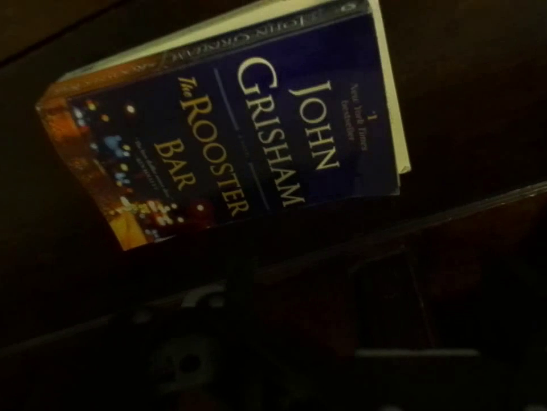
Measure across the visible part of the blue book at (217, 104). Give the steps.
Real span ~ 12.5 cm
Opposite edges: (201, 23), (241, 219)
Apparent span = sqrt((241 - 201)**2 + (219 - 23)**2) = 200 px
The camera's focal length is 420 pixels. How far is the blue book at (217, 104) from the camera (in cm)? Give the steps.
Distance = focal length * real span / apparent span = 420 * 12.5 / 200 = 26.2 cm
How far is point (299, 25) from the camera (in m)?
0.219
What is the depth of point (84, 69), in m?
0.261
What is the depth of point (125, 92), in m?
0.235
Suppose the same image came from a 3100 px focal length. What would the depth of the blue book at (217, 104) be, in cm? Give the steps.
Distance = focal length * real span / apparent span = 3100 * 12.5 / 200 = 193.8 cm
